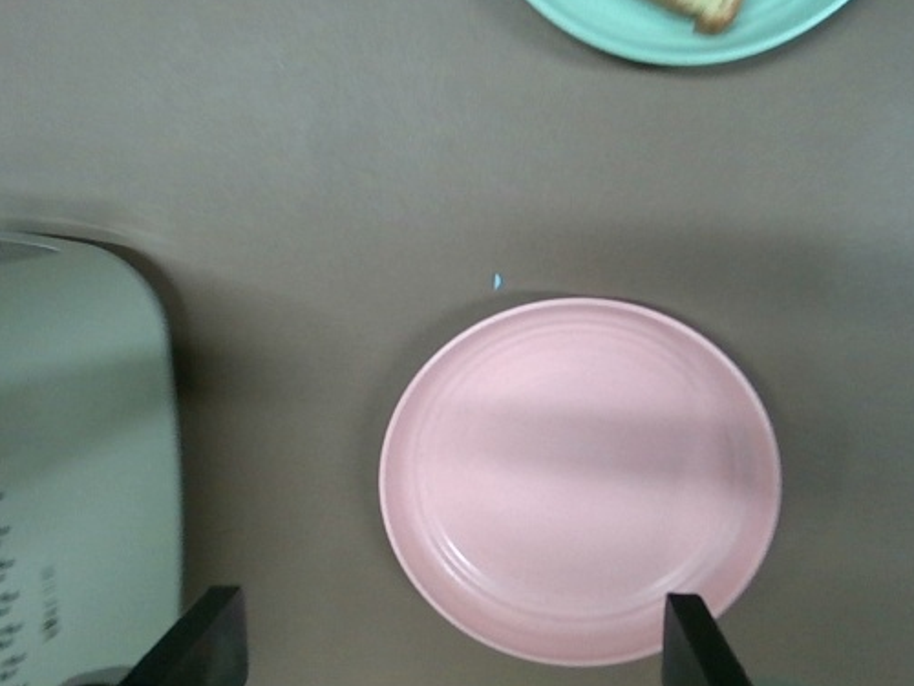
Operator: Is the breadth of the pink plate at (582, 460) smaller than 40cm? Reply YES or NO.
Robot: YES
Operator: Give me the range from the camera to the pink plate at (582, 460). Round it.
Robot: 15in
